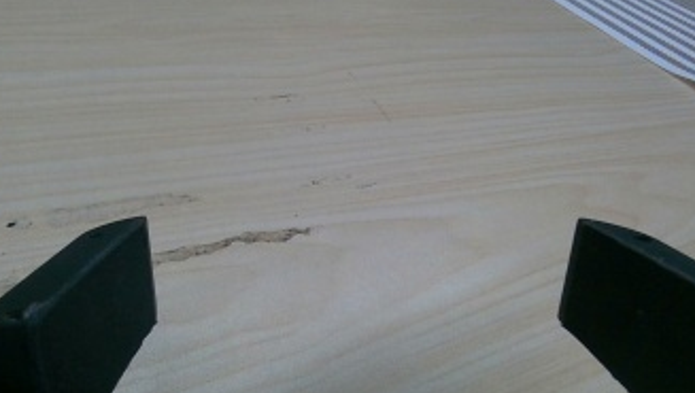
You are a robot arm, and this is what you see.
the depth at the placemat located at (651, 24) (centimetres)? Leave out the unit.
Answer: 39.3
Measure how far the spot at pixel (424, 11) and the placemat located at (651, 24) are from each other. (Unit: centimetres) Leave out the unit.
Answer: 20.4
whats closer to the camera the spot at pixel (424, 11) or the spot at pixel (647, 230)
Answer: spot at pixel (647, 230)
